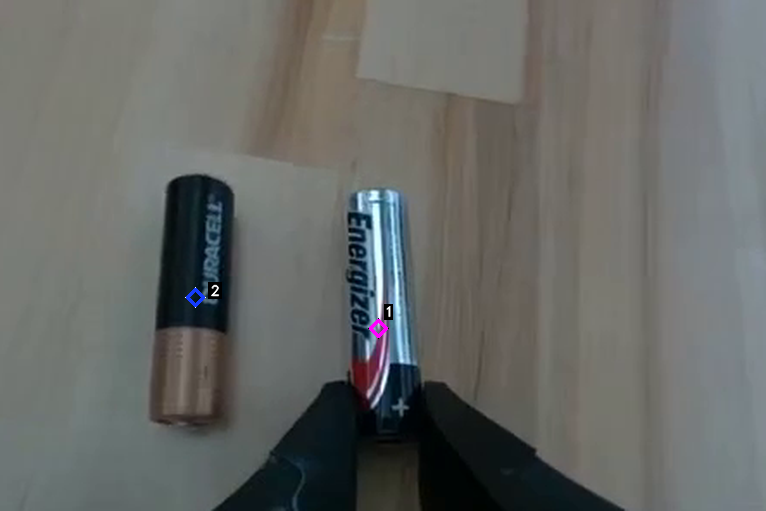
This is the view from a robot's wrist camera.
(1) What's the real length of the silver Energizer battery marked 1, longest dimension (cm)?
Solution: Around 5.1 centimetres.
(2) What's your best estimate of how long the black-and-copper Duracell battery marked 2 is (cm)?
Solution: Around 4.8 centimetres.
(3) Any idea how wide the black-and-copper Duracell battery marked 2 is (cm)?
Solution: Around 1.3 centimetres.
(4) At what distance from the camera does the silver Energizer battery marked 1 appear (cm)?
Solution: Around 10.5 centimetres.
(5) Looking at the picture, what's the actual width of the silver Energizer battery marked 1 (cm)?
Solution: Around 1.2 centimetres.
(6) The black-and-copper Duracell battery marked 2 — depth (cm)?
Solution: Around 10.5 centimetres.
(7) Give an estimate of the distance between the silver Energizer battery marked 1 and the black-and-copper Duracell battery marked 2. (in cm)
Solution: Around 3.5 centimetres.
